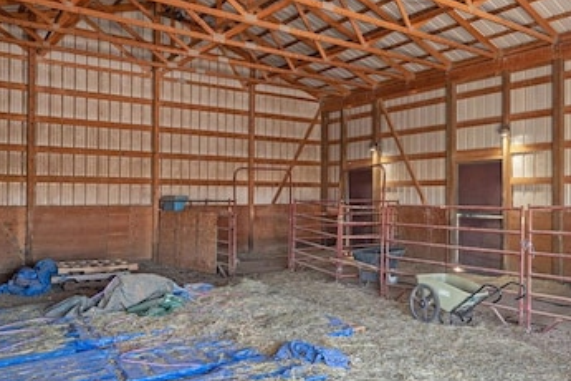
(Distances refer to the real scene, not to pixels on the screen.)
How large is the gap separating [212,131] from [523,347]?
32.9 ft

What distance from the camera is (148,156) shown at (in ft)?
40.2

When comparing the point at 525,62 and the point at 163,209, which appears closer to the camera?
the point at 525,62

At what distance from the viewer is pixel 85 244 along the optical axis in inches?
448

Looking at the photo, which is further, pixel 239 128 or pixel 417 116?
pixel 239 128

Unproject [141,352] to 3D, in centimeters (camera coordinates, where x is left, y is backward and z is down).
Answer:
(131, -481, 151)

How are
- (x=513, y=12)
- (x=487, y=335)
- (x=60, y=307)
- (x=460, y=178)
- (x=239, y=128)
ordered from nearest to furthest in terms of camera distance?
(x=487, y=335), (x=60, y=307), (x=513, y=12), (x=460, y=178), (x=239, y=128)

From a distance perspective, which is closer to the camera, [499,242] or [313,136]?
[499,242]

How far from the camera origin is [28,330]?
18.8ft

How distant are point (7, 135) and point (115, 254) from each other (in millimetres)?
3261

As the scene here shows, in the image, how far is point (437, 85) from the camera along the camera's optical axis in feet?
34.9

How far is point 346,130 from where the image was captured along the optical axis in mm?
13787

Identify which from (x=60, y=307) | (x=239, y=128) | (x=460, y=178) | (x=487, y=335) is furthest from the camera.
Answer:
(x=239, y=128)

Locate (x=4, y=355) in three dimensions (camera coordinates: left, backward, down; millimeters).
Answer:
(2519, -4872, 1500)

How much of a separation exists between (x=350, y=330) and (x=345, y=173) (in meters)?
8.79

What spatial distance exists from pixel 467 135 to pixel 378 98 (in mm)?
3036

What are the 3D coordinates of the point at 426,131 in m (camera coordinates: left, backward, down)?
(-3.34, -11.11, -1.39)

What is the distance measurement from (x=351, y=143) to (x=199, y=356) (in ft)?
32.1

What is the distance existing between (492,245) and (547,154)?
2.13 metres

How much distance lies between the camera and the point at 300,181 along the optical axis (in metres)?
14.3

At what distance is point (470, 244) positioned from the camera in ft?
32.2

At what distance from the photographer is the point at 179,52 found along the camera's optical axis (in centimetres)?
1109

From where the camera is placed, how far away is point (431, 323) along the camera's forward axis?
218 inches
